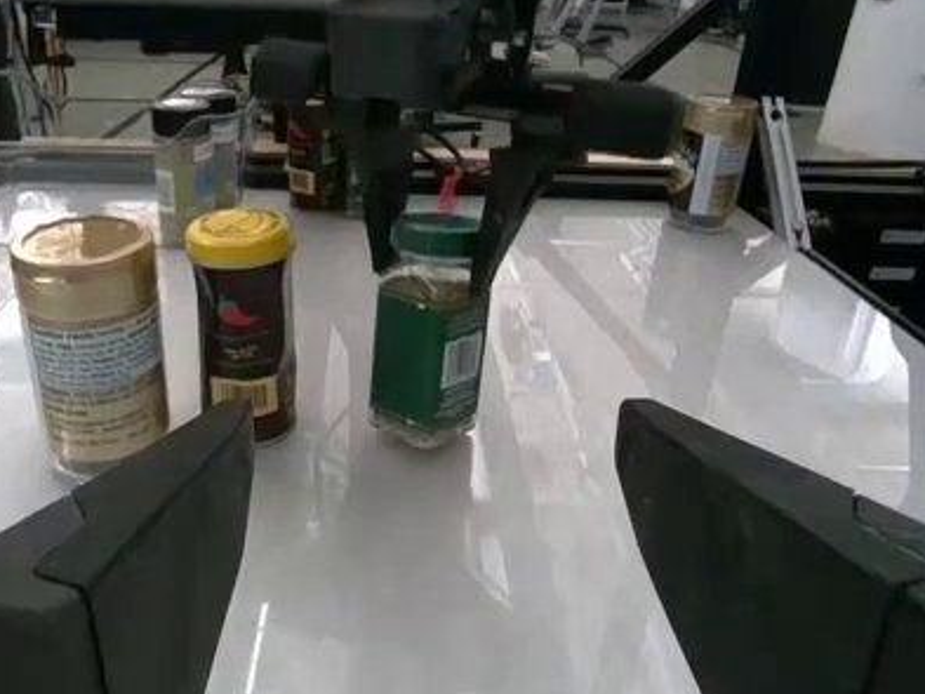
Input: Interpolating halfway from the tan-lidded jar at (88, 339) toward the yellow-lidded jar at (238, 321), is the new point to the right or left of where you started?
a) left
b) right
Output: b
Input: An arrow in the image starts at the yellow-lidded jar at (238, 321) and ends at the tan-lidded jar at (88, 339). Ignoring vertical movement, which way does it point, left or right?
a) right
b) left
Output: b
